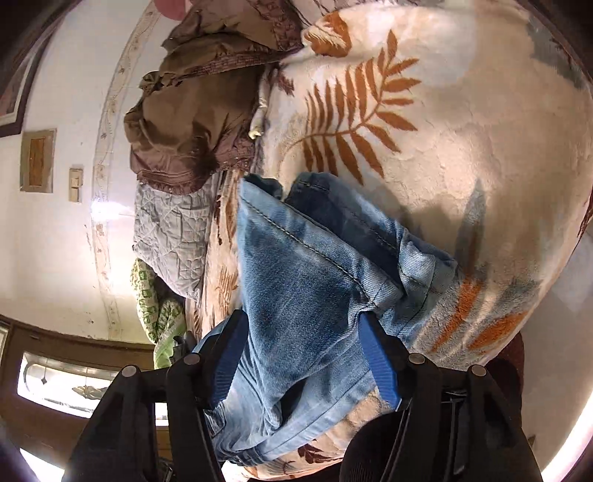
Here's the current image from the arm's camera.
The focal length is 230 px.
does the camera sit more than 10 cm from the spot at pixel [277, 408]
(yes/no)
Yes

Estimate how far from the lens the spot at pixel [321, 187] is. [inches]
It's about 6.8 in away.

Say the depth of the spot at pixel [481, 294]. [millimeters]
I'd say 87 mm.

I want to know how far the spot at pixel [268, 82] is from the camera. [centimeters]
Depth: 34.8 cm.

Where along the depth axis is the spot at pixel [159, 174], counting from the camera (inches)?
Depth: 19.0 in.

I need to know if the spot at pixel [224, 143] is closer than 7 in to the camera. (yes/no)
No

